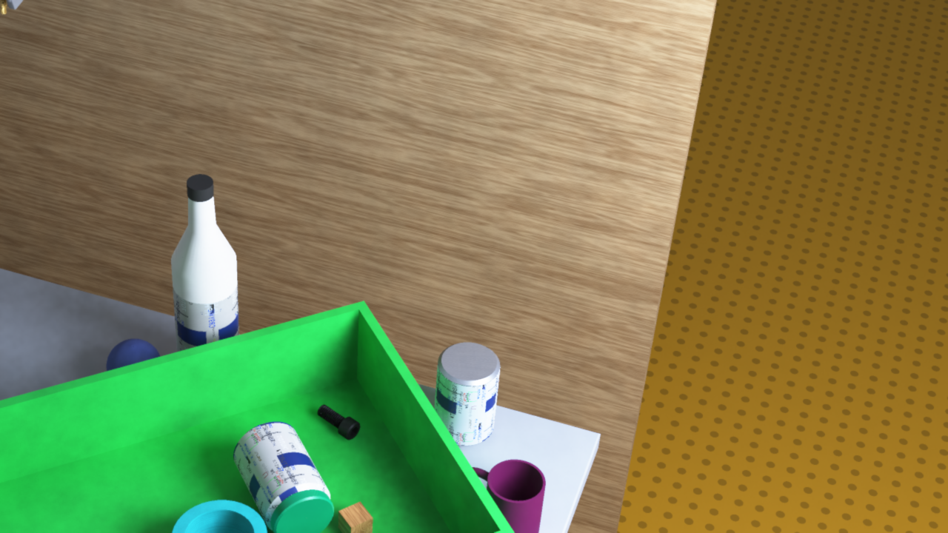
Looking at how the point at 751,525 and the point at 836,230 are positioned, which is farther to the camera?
the point at 836,230

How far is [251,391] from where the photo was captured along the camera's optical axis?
2.015 metres

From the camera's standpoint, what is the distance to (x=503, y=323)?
2.383 meters

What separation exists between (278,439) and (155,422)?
174mm

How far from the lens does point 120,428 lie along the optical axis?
1953mm

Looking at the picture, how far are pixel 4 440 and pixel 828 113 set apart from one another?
2.438 m

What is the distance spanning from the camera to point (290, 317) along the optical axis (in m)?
2.512

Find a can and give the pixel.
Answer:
[467, 391]

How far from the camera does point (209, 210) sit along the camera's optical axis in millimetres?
1899

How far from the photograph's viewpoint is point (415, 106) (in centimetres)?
219.3

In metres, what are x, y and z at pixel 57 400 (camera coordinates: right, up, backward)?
(-0.470, -0.152, -1.880)

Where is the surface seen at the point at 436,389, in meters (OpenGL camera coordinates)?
(-0.045, -0.147, -1.990)

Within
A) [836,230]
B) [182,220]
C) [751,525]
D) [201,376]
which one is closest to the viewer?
[201,376]

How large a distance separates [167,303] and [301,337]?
64.1 cm

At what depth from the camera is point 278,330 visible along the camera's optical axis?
1.973m

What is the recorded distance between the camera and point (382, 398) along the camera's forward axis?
201.4 centimetres

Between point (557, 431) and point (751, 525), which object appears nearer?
point (557, 431)

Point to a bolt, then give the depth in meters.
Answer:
(340,422), 2.003 meters

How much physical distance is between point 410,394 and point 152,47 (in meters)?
0.676
